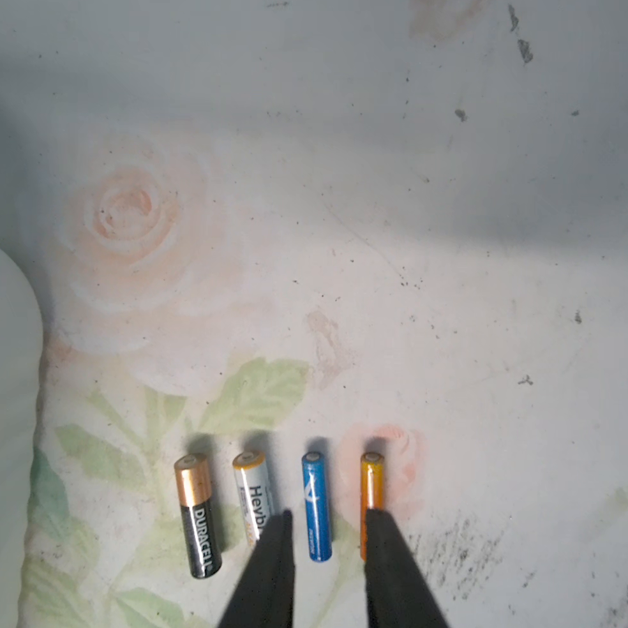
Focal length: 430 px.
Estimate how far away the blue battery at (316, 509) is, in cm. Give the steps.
Real size ≈ 4.6 cm
Edge pixels: (312, 451), (321, 561)
Apparent size = sqrt((321 - 312)^2 + (561 - 451)^2) = 110 px
Depth = focal length * real size / apparent size = 430 * 4.6 / 110 = 18.0 cm
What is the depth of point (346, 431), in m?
0.190
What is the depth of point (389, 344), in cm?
18.5
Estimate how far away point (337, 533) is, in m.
0.195
